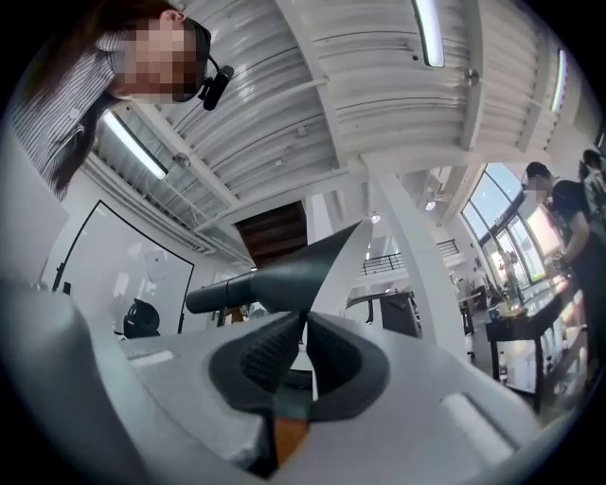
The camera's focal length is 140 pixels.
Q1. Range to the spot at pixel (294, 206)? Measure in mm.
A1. 2119 mm

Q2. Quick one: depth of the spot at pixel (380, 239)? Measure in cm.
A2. 696.3 cm

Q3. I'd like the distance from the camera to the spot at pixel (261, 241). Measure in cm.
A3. 250.4 cm

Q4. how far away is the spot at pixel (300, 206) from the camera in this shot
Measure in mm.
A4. 2116 mm

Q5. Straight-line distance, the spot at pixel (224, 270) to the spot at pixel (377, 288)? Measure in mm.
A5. 5980 mm

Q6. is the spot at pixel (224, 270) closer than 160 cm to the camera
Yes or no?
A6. no

